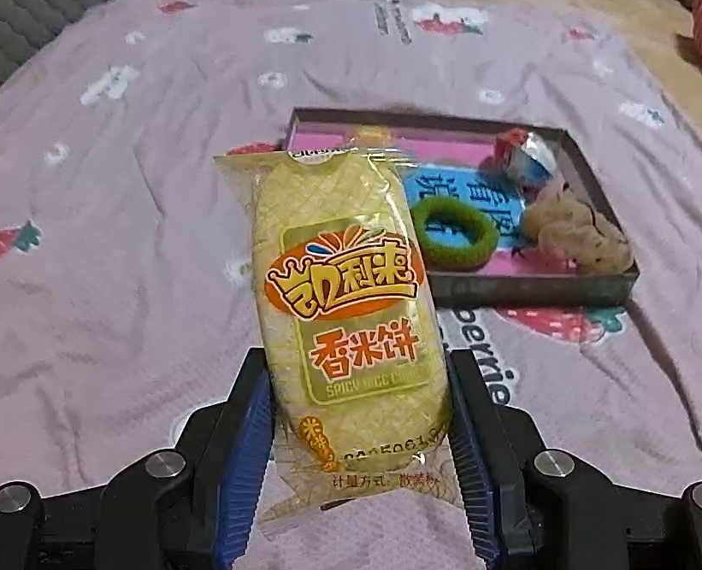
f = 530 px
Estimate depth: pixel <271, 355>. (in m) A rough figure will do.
0.11 m
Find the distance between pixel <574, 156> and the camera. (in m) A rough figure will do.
0.52 m
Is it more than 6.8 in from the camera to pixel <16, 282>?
yes
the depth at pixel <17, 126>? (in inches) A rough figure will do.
20 in
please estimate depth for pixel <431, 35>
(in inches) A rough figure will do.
30 in
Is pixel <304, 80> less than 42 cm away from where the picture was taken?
no
